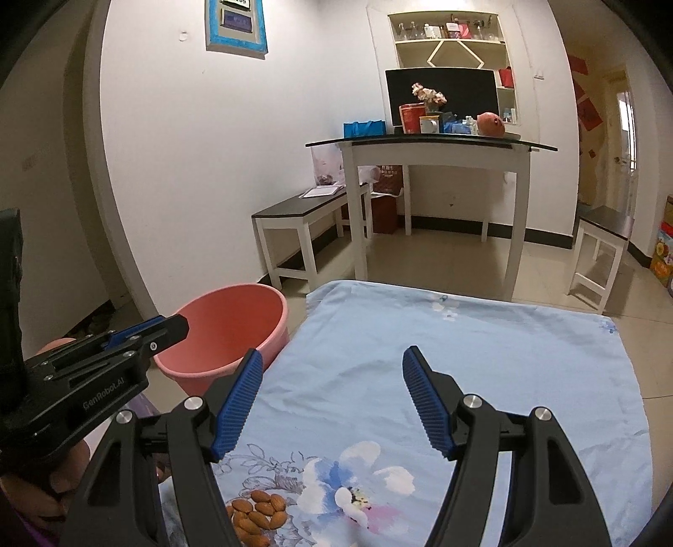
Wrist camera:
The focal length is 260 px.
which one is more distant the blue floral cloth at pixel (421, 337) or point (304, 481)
the blue floral cloth at pixel (421, 337)

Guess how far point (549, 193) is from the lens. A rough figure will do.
about 136 cm

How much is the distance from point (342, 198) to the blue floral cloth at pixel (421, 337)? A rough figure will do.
about 122 cm

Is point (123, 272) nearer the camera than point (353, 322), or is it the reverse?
point (353, 322)

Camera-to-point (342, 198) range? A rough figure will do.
about 141 cm

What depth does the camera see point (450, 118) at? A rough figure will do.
about 105 cm

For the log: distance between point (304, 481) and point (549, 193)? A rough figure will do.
about 220 cm

